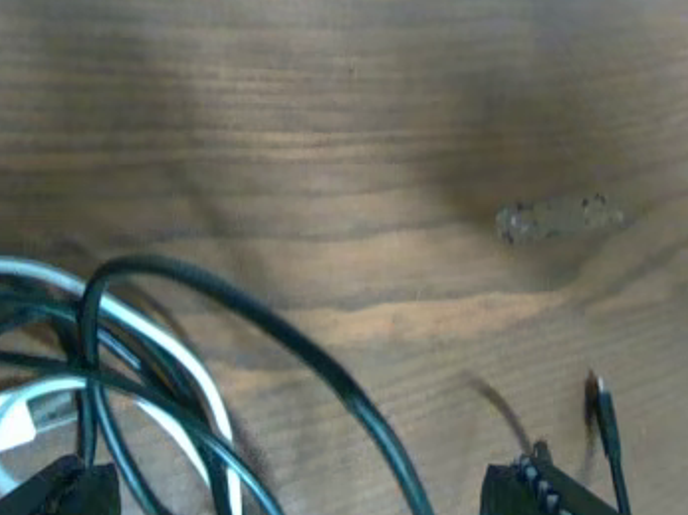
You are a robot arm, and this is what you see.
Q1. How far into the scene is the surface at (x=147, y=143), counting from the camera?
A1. 8 inches

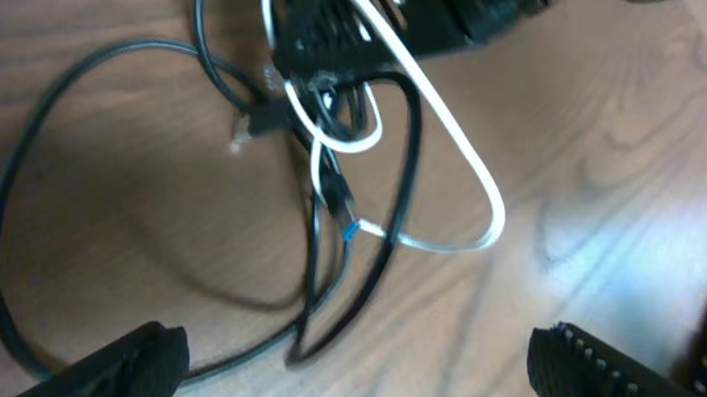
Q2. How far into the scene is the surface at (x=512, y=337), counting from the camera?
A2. 11 inches

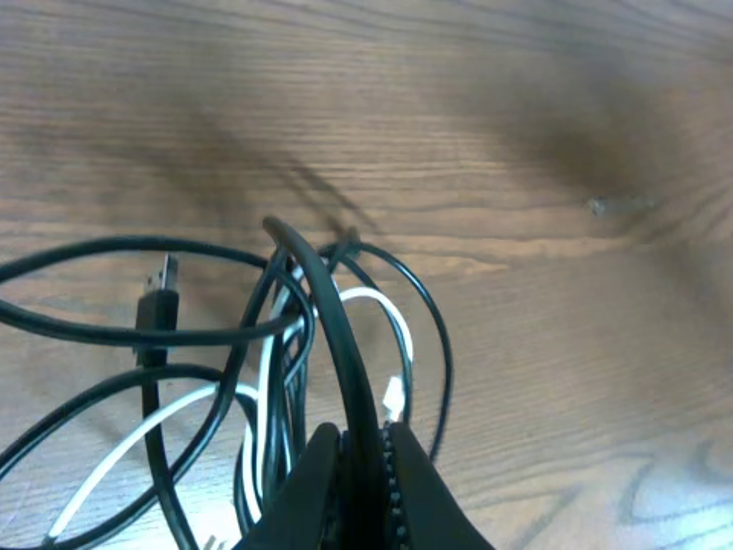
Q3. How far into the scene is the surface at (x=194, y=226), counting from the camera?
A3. 12 inches

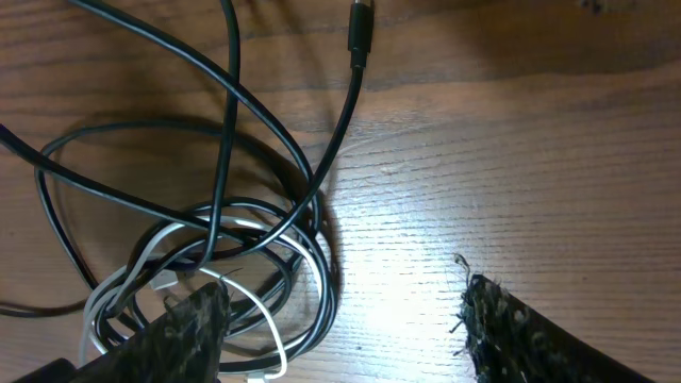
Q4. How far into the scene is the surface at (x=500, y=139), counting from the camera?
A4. 6 inches

